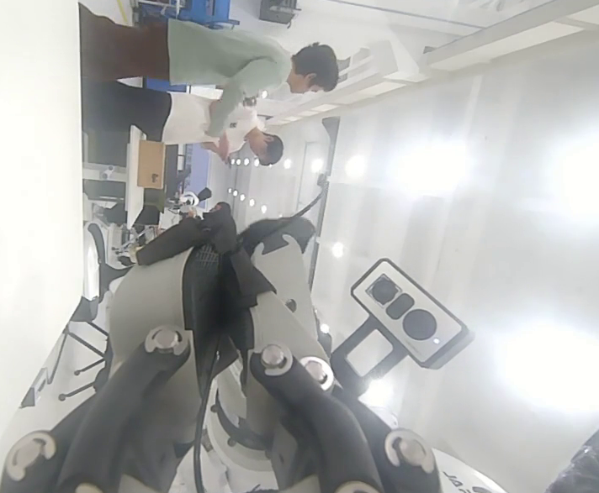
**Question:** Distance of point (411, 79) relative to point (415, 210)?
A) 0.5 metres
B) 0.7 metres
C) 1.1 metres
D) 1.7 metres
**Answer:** D

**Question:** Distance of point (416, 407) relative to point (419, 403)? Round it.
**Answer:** 0.1 metres.

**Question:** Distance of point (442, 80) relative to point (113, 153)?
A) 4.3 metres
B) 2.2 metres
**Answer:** A

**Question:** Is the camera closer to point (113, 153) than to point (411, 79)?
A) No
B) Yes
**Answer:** B

